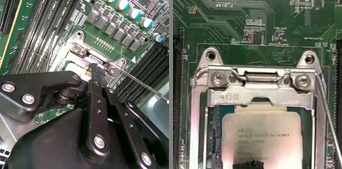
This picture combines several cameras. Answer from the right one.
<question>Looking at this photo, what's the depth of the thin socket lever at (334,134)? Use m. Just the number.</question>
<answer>0.175</answer>
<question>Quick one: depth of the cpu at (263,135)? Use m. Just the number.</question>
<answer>0.165</answer>
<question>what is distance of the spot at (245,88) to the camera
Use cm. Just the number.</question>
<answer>16.4</answer>
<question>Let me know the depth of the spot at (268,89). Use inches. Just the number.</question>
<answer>6.5</answer>
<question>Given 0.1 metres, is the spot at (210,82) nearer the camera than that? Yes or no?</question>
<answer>No.</answer>
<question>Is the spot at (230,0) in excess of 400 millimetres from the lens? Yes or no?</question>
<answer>No.</answer>
